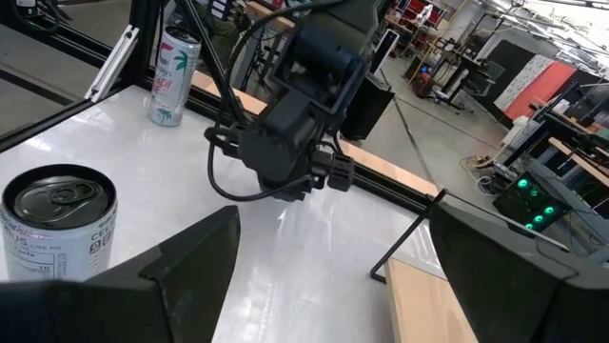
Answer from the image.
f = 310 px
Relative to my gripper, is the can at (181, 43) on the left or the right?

Left.

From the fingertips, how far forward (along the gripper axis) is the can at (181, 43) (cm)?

About 39.6 cm.

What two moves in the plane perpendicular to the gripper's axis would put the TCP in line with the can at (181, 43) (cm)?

Left 19.2 cm; up 7.2 cm.

